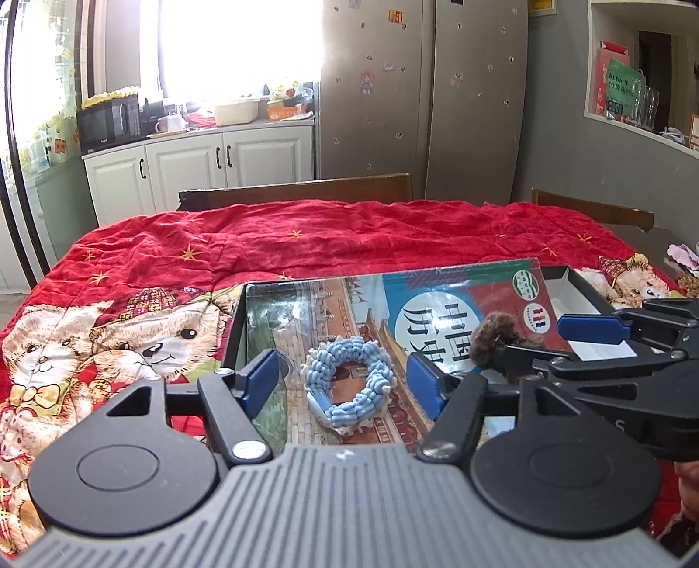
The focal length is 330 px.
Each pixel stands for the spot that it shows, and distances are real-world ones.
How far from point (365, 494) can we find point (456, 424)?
0.108 ft

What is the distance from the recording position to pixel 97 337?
0.23m

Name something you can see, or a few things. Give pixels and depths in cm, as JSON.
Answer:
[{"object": "light blue fuzzy scrunchie", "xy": [350, 385], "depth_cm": 20.3}, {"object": "black-rimmed box", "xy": [239, 323], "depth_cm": 21.7}, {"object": "glossy book", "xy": [437, 315], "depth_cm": 24.3}]

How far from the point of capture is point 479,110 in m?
1.15

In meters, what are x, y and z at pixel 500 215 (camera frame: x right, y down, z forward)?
(0.247, -0.099, 0.472)

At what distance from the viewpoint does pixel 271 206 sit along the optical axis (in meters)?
0.46

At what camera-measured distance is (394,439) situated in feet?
0.56

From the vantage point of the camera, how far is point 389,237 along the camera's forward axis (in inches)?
15.13

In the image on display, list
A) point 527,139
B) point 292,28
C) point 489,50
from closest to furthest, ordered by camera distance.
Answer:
1. point 489,50
2. point 527,139
3. point 292,28

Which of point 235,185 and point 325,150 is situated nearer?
point 325,150

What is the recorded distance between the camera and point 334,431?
0.576 feet

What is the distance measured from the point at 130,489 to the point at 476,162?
4.842 feet

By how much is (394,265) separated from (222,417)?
286 millimetres

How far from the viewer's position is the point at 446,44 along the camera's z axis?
0.99 metres

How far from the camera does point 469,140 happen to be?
1219 mm

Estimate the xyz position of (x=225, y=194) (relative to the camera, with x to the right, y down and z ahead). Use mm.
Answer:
(-231, -160, 581)

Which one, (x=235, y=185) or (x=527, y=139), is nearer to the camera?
(x=527, y=139)

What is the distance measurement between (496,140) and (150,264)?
1.39m
